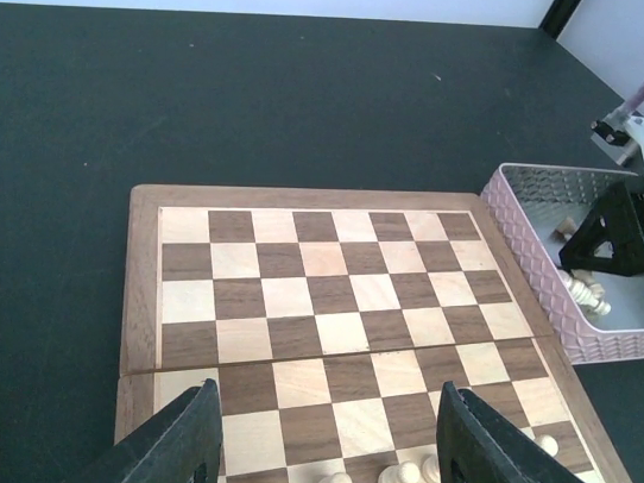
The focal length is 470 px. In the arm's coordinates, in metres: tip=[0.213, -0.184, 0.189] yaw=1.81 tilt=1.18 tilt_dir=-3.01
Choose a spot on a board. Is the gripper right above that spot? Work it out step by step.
Board: at (330, 317)
Going straight down, the gripper lands: below the picture
Offset right in the picture ≈ 0.038 m
Offset up in the picture ≈ 0.127 m
Picture right, in the arm's axes = (cos(yaw), sin(yaw)) = (cos(1.81), sin(1.81)) = (-0.237, 0.972)
Picture up, in the arm's axes = (-sin(yaw), cos(yaw)) = (-0.972, -0.237)
Move = offset right * picture right + offset up * picture up = 0.038 * (-0.237, 0.972) + 0.127 * (-0.972, -0.237) = (-0.132, 0.007) m
Goal = tip + move = (0.213, -0.184) + (-0.132, 0.007) = (0.081, -0.177) m
Length of the move = sqrt((-0.132)^2 + 0.007^2) = 0.132 m
Lined up (within 0.02 m)? 0.132 >= 0.02, so no
